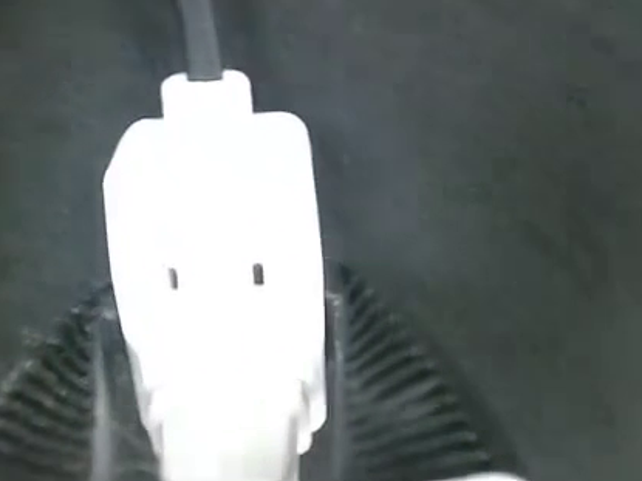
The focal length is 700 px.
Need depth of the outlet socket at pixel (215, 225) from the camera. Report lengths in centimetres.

10 cm.

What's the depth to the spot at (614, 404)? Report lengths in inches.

6 in.

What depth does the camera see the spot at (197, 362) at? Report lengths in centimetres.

10 cm.

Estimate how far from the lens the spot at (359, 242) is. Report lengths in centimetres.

13 cm.

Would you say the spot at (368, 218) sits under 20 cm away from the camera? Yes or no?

Yes.

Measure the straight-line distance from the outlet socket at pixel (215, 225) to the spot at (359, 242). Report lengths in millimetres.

37 mm.

